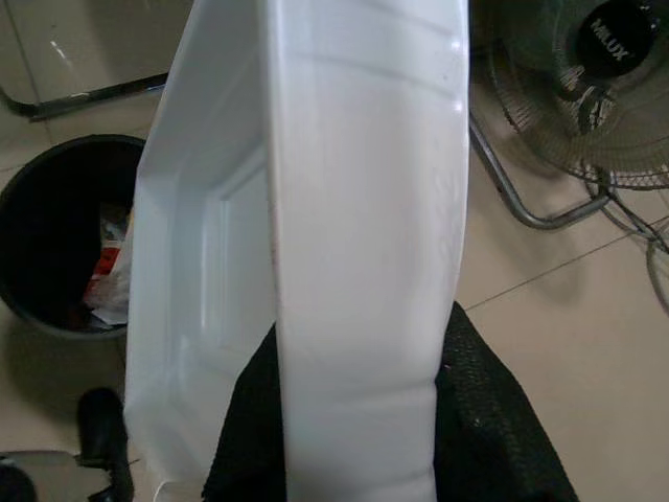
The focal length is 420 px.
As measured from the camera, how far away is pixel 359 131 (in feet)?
0.206

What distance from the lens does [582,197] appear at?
897mm

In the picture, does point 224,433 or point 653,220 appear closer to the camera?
point 224,433

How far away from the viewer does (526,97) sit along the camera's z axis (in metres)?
0.873

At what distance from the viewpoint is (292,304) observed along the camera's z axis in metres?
0.059

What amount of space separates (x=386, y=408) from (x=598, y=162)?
83.6cm

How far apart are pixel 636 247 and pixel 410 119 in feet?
3.441

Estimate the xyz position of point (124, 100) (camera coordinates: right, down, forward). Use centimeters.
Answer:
(-41.2, -29.1, 84.3)

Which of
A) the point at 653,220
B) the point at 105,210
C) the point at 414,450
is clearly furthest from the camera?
the point at 653,220

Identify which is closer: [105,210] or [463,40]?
[463,40]

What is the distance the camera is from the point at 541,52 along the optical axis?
27.59 inches

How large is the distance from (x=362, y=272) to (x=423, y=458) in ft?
0.097

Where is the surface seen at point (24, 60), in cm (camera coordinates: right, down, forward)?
(-60.9, -37.0, 83.9)

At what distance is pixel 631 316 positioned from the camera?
2.815 ft

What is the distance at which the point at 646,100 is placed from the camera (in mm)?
612

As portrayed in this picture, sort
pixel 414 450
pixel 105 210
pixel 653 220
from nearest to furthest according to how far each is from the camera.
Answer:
pixel 414 450 → pixel 105 210 → pixel 653 220

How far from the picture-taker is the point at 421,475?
0.062 meters

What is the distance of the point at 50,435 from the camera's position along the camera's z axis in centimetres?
67.5

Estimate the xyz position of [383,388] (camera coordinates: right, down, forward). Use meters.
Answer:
(0.008, 0.021, 0.060)

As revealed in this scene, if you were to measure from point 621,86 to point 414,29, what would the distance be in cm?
72.8

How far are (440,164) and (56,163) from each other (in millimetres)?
604

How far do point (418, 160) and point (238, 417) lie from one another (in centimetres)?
4.8
